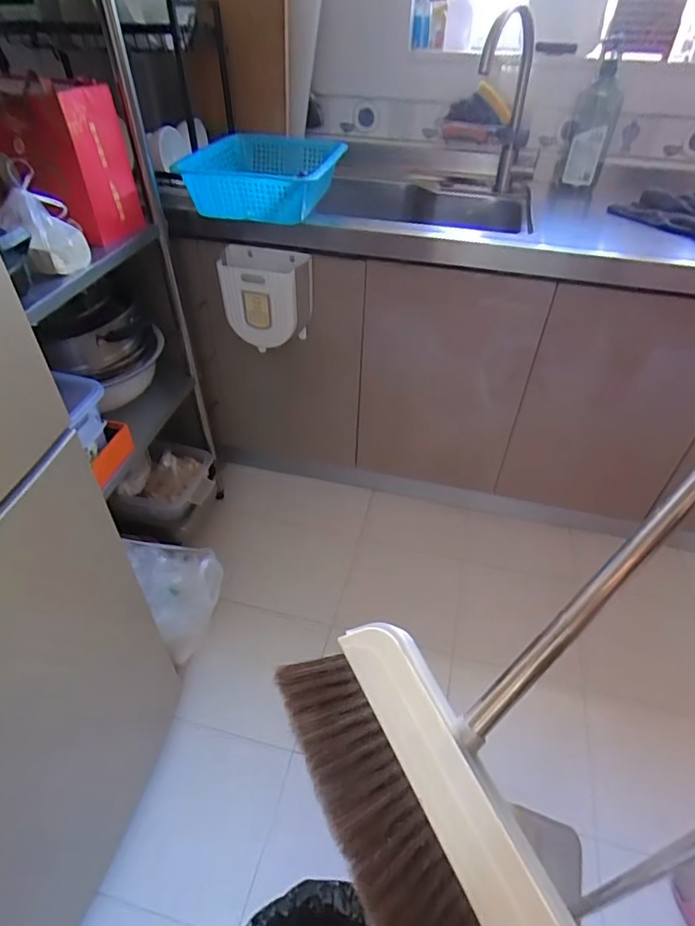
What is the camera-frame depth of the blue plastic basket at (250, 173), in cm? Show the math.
Opposite edges: (172, 168), (332, 179)
True size across the view ≈ 33.6 cm
Size in pixels = √((332 − 172)² + (179 − 168)²) = 160 px
Focal length ≈ 510 px
Depth = focal length × true size ÷ size in pixels = 510 × 33.6 ÷ 160 = 107.1 cm
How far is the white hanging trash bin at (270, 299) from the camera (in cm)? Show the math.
Opposite edges: (264, 248), (264, 353)
True size across the view ≈ 23.1 cm
Size in pixels = 353 − 248 = 105 px
Depth = focal length × true size ÷ size in pixels = 510 × 23.1 ÷ 105 = 112.2 cm
